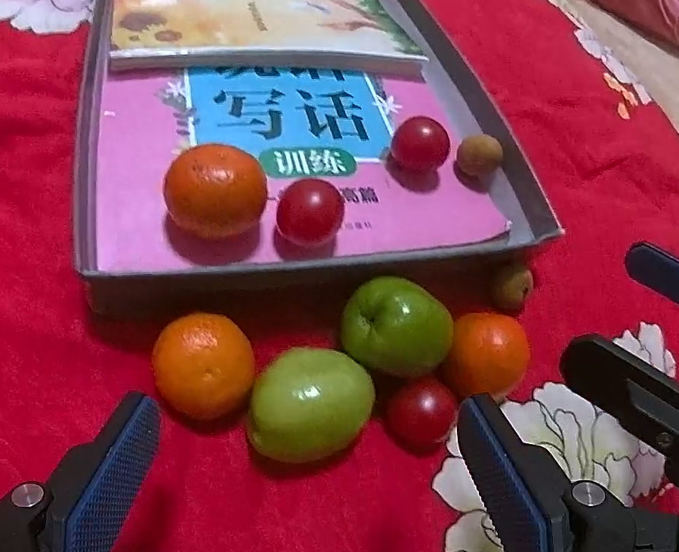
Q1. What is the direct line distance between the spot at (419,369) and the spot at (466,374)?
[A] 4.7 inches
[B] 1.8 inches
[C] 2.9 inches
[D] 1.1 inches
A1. D

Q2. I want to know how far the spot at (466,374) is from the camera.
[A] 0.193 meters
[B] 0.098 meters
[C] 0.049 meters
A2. A

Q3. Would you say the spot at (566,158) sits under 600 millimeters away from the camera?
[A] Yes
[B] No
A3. A

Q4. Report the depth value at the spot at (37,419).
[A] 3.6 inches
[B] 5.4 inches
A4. B

